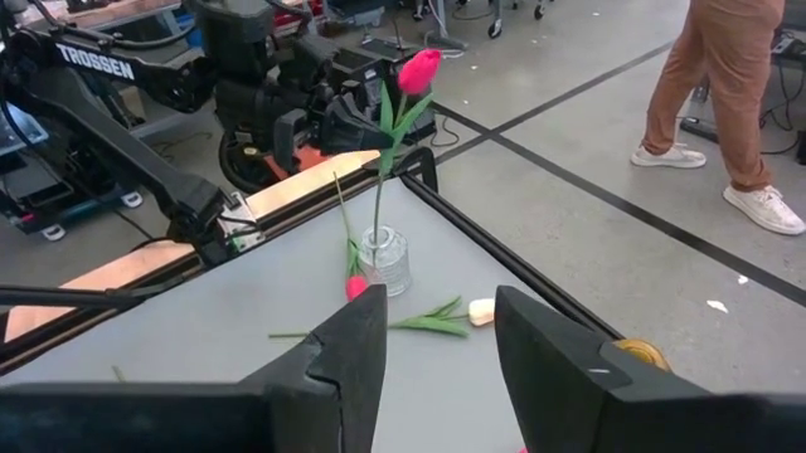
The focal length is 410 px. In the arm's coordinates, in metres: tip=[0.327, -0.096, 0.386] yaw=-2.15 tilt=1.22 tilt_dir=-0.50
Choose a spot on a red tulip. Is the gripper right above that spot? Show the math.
Red tulip: at (418, 73)
Spot straight below the gripper: below the image
Offset right in the image ≈ -0.011 m
Offset up in the image ≈ 0.337 m
Image right, in the arm's axes = (cos(yaw), sin(yaw)) = (cos(-2.15), sin(-2.15)) = (-0.547, -0.837)
Image up, in the arm's axes = (-sin(yaw), cos(yaw)) = (0.837, -0.547)
Move = offset right × image right + offset up × image up = -0.011 × (-0.547, -0.837) + 0.337 × (0.837, -0.547) = (0.288, -0.175) m
New position = tip + move = (0.327, -0.096) + (0.288, -0.175) = (0.615, -0.271) m
Length of the move = √(0.288² + (-0.175)²) = 0.337 m
Lined up (within 0.02 m)? 0.337 ≥ 0.02, so no
